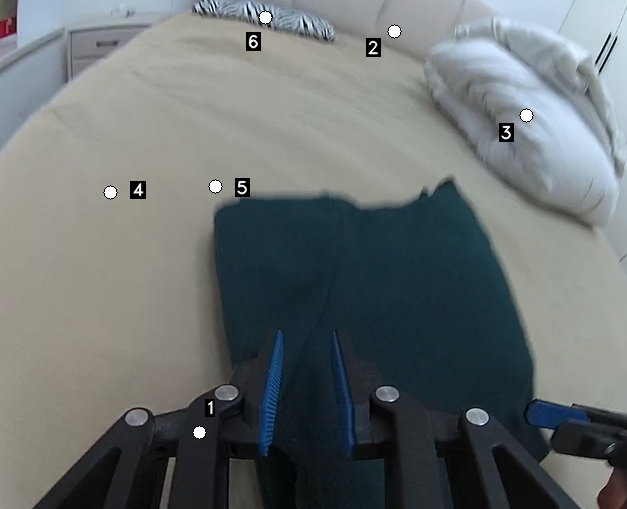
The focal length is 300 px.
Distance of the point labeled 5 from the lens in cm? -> ~24.2 cm.
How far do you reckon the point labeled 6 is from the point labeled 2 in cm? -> ~74.6 cm.
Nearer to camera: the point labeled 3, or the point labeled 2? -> The point labeled 3.
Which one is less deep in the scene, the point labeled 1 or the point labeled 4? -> The point labeled 1.
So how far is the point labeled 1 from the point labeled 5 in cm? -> ~21.6 cm.
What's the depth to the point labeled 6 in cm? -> ~92.2 cm.
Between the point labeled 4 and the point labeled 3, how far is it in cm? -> ~68.4 cm.
